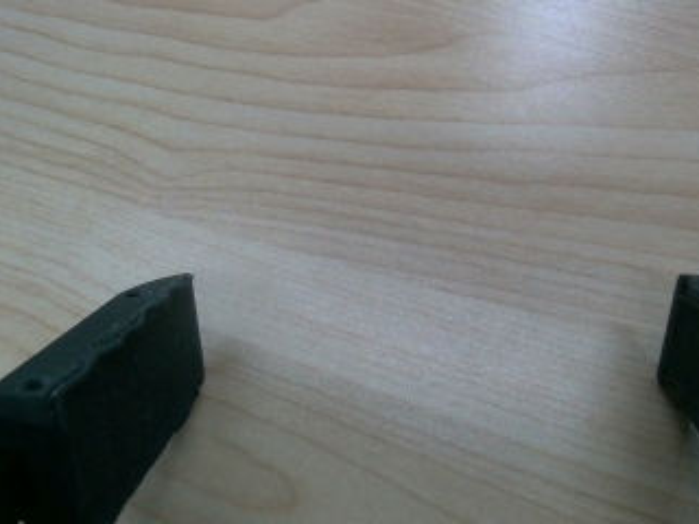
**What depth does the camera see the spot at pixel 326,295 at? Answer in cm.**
10.6cm

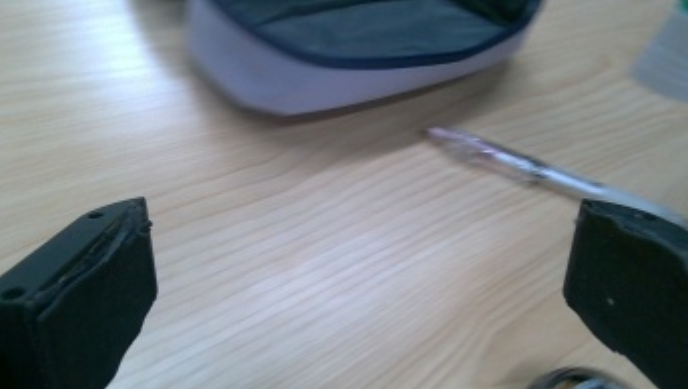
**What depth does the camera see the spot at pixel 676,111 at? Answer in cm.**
33.0cm

